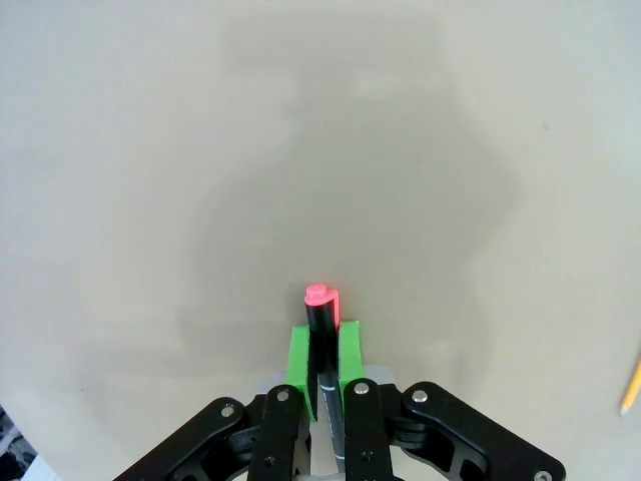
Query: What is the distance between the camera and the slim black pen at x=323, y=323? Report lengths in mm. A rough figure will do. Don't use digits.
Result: One hundred forty-four millimetres
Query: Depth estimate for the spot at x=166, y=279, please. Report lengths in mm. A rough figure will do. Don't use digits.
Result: One hundred fifty-five millimetres
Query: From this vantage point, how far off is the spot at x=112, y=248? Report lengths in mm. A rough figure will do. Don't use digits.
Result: One hundred fifty-one millimetres
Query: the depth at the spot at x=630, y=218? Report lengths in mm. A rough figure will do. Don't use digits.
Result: One hundred thirty-three millimetres
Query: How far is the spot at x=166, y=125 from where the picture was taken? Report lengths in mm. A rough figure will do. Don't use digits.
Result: One hundred thirty-one millimetres
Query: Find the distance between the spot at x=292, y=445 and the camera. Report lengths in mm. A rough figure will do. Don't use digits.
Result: Eighty-three millimetres
